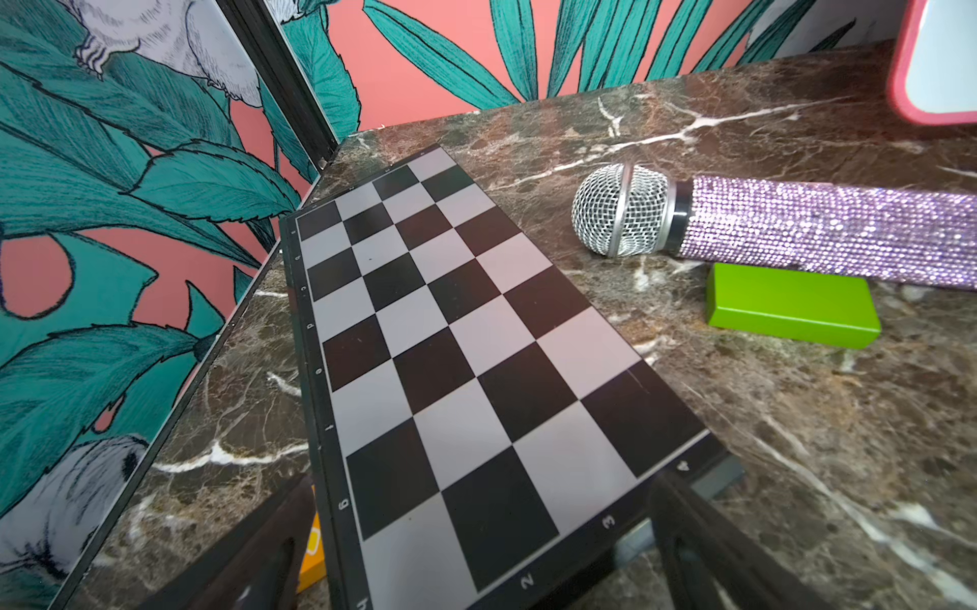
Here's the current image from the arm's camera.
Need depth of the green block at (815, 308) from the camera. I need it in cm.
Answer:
15.4
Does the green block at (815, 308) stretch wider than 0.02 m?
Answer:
yes
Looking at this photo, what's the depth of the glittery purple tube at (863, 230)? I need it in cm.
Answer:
15.1
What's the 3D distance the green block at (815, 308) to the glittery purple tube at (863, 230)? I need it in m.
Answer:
0.038
